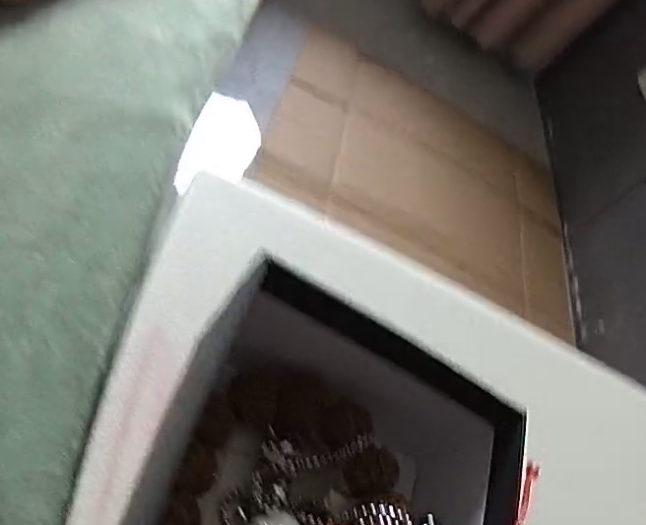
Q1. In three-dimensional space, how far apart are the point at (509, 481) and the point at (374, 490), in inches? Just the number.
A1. 1.7

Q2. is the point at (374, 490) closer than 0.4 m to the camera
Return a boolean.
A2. true

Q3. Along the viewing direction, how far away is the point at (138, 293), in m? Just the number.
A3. 0.215

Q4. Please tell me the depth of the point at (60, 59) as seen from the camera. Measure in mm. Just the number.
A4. 254

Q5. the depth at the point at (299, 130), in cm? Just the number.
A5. 103.2

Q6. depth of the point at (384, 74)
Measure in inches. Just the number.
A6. 50.3

